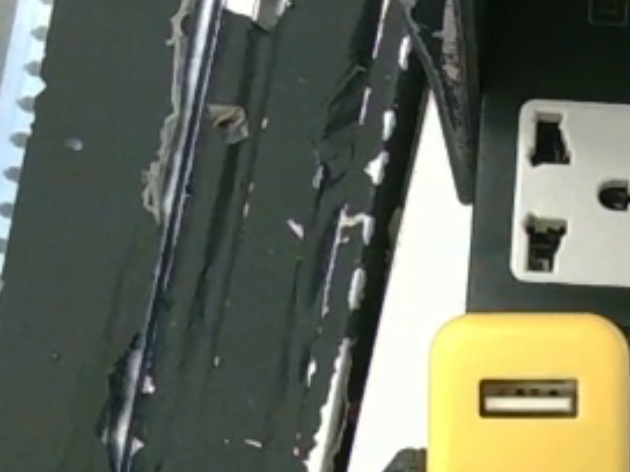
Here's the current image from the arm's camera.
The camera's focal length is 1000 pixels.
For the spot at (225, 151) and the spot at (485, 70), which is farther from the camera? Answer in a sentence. Of the spot at (225, 151) and the spot at (485, 70), the one with the larger depth is the spot at (225, 151).
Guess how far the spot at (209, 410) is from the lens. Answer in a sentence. Looking through the camera, the spot at (209, 410) is about 29.6 centimetres away.
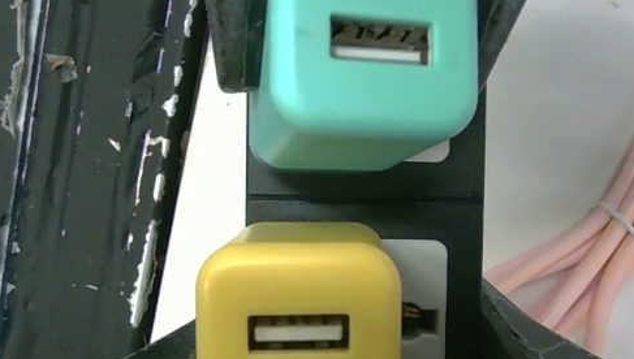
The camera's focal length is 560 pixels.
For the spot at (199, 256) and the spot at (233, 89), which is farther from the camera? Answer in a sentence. Of the spot at (199, 256) and the spot at (233, 89), the one with the larger depth is the spot at (199, 256).
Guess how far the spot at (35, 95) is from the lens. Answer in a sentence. Looking through the camera, the spot at (35, 95) is about 24.5 centimetres away.
